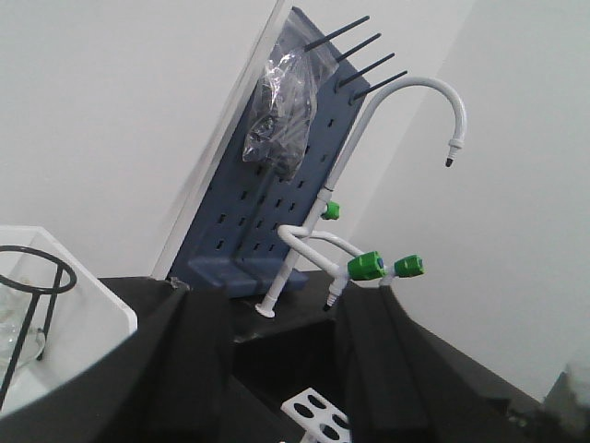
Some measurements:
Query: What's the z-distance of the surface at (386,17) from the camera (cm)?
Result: 103.8
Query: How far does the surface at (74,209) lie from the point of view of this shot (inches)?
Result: 25.3
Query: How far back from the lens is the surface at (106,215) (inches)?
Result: 27.2
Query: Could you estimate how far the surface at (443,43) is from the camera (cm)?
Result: 135.8
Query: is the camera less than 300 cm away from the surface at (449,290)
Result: Yes.
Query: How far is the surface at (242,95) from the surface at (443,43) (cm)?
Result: 84.3
